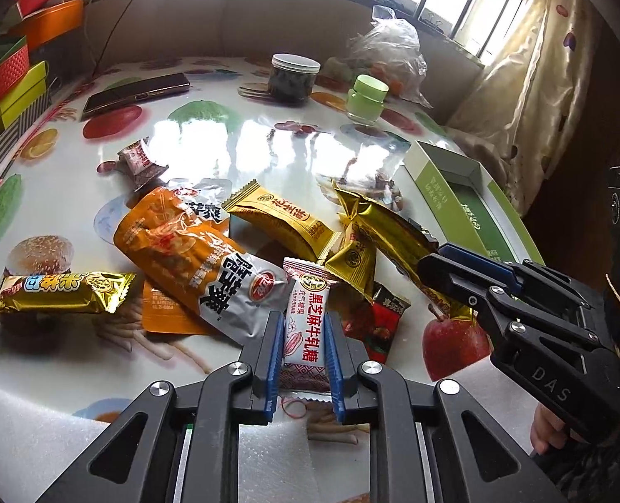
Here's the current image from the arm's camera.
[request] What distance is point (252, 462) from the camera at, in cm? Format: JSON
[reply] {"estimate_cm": 9.5}
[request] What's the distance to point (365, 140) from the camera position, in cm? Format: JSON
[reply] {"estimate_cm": 30.4}
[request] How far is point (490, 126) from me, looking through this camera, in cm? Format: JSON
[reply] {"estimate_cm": 59.5}
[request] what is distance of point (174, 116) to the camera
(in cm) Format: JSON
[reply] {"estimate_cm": 23.9}
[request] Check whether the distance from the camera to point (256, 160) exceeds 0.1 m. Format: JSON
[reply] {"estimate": true}
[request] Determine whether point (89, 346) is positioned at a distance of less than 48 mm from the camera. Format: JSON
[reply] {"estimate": false}
